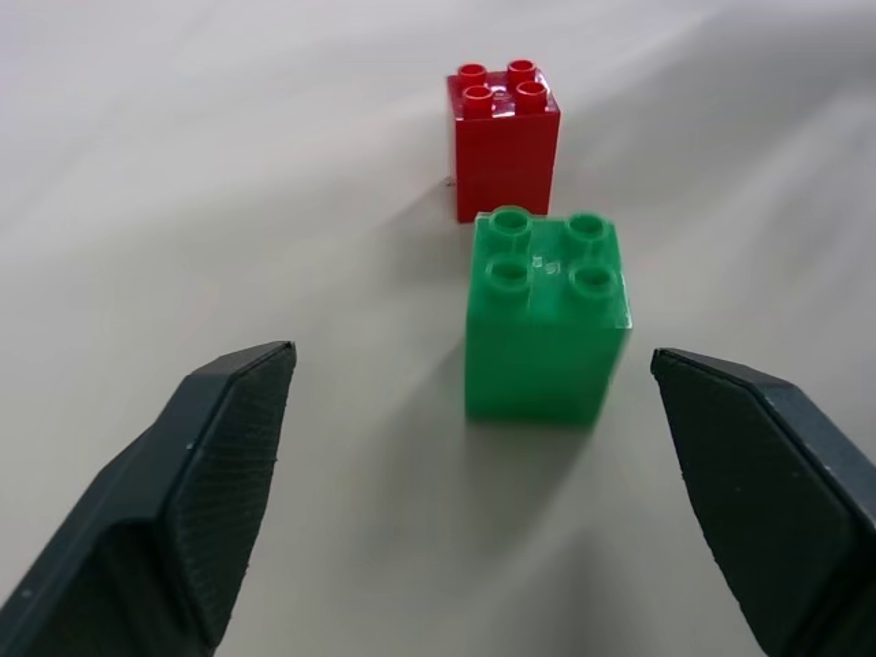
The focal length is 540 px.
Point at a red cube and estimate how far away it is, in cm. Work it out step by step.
Pixel: (505, 136)
Endpoints: (455, 144), (557, 136)
Apparent size = sqrt((557 - 455)^2 + (144 - 136)^2) = 102 px
Real size ≈ 3.3 cm
Depth = focal length * real size / apparent size = 540 * 3.3 / 102 = 17.5 cm
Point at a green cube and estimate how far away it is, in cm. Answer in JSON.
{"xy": [544, 311], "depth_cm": 10.9}
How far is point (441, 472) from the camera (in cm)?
12.1
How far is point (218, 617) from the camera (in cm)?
6.7
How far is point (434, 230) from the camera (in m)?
0.188
